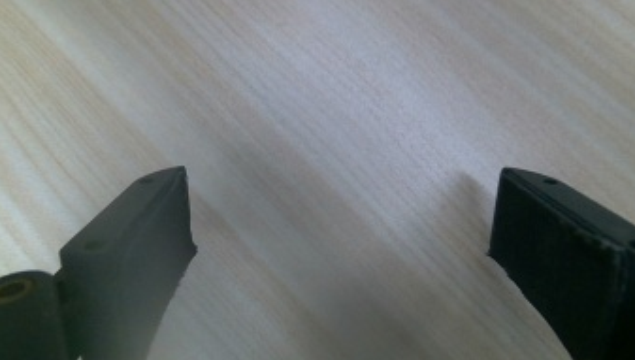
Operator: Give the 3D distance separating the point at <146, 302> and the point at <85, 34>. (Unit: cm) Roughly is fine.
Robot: 9
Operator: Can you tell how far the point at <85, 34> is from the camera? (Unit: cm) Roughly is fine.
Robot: 12
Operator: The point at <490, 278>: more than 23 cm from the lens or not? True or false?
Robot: False
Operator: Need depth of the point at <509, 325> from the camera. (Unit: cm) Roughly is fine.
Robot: 11
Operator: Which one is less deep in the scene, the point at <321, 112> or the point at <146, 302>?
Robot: point at <146, 302>
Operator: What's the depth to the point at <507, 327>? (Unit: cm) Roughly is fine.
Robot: 11
